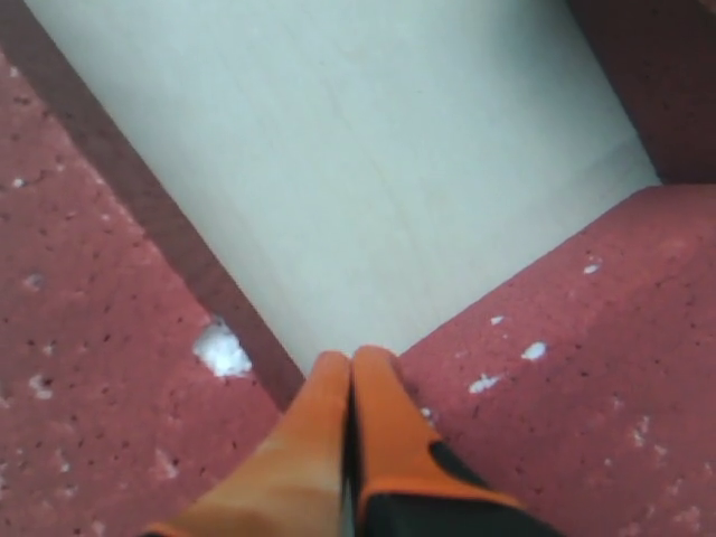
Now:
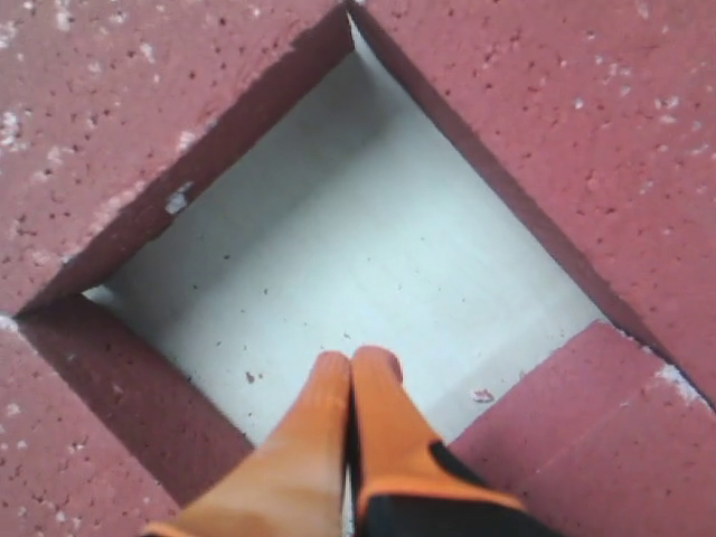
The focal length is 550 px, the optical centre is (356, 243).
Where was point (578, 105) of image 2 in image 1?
out of view
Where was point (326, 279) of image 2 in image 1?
out of view
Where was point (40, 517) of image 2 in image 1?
out of view
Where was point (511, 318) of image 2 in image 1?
out of view
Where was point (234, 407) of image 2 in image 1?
out of view
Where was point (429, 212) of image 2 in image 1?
out of view
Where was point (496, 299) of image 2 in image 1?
out of view
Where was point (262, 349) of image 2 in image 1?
out of view
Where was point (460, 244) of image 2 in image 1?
out of view
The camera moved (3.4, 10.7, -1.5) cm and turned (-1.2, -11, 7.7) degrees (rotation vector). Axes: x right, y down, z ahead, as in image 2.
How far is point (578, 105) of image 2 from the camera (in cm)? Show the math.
Match in image 1: out of view, so can't triangulate
Depth by eye ≈ 12.9 cm
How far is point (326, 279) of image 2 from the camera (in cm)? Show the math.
Match in image 1: out of view, so can't triangulate
Depth by eye ≈ 18.9 cm
